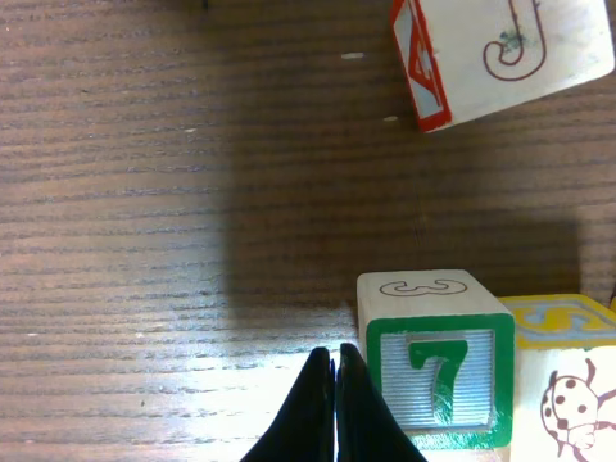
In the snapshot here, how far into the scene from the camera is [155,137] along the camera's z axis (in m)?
0.108

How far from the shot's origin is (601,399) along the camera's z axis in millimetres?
83

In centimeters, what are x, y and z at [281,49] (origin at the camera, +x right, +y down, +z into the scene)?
(-0.6, -4.5, 10.2)

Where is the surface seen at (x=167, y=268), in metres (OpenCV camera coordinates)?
(-0.038, 0.010, 0.114)

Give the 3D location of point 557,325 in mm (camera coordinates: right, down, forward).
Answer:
(57, 21, 91)

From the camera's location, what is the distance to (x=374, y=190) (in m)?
0.107

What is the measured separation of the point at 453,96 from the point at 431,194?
0.120 feet

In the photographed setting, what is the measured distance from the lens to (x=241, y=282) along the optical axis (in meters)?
0.114

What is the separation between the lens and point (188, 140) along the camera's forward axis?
10.8 cm

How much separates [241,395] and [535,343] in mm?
79

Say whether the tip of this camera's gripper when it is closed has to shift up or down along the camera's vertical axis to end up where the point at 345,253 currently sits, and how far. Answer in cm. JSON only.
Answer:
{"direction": "up", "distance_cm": 2.9}

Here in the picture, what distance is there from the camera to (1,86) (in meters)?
0.109

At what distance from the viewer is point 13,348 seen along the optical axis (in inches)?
4.81

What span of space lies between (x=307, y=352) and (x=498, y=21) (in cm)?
9.0

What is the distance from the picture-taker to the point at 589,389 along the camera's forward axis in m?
0.083

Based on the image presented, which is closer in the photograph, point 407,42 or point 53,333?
point 407,42

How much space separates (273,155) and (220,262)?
0.105 feet

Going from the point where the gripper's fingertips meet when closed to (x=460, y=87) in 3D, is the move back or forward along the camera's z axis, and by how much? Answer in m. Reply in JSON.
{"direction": "back", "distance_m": 0.022}

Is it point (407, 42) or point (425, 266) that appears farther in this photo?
point (425, 266)

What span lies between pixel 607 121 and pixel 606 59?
0.124ft

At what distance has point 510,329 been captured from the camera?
83mm

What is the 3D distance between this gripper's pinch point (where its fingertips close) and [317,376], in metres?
0.018

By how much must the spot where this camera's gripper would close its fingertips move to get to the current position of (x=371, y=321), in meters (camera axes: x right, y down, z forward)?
(0.009, -0.016, -0.011)

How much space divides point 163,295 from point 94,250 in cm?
2.2

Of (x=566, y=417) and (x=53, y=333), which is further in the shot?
(x=53, y=333)
